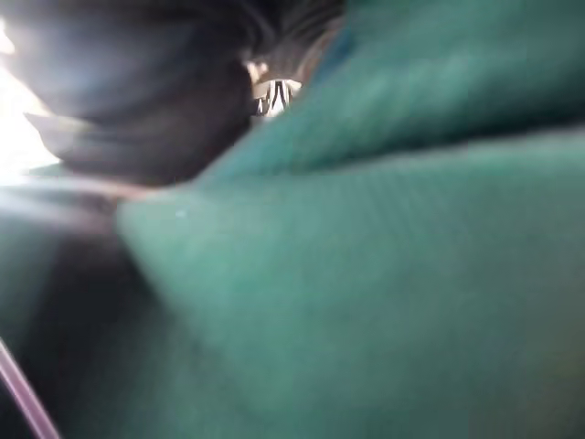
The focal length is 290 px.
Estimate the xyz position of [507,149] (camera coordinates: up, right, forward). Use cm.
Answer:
(1.0, 2.8, 3.5)

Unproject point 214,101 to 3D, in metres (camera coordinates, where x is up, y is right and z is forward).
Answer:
(0.033, -0.016, 0.074)

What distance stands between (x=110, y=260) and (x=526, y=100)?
0.06 meters

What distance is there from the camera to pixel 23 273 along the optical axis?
4.9 cm

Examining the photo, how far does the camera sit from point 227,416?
0.05 meters

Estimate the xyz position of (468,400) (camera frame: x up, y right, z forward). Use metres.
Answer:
(-0.019, 0.022, 0.033)

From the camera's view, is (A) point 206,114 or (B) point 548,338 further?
(A) point 206,114

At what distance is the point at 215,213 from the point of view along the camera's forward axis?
4.0 centimetres

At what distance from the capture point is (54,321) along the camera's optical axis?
1.84 inches

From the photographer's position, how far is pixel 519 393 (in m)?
0.03

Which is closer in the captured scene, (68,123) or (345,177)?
(345,177)

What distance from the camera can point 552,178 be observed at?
0.03 metres

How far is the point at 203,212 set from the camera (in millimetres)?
41

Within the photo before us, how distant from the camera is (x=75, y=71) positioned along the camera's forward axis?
80 millimetres

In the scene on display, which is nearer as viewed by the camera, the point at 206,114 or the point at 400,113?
the point at 400,113

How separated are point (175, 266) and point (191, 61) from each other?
5.1 centimetres

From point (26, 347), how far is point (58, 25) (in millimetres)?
83

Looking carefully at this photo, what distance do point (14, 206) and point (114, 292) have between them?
0.02m

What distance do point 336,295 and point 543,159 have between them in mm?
30

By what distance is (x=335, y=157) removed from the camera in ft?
0.13

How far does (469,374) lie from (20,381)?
6.1 centimetres
